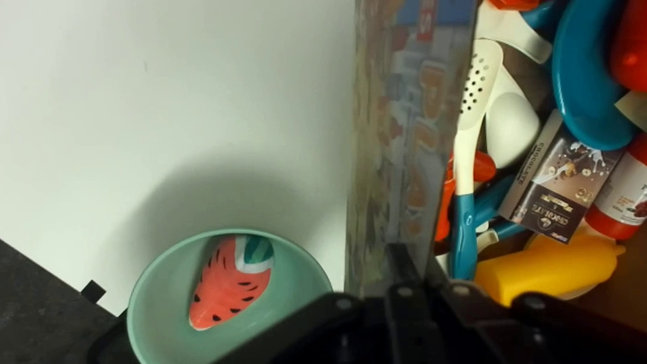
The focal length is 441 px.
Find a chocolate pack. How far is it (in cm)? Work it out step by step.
Location: (559, 181)
Edge pixels: (532, 230), (581, 142)
Apparent size = √((581 - 532)² + (230 - 142)²) = 101 px
Real size ≈ 6.1 cm
Distance = focal length · real size / apparent size = 441 · 6.1 / 101 = 26.6 cm
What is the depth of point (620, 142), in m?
0.267
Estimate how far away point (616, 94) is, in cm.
26.6
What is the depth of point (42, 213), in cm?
38.8
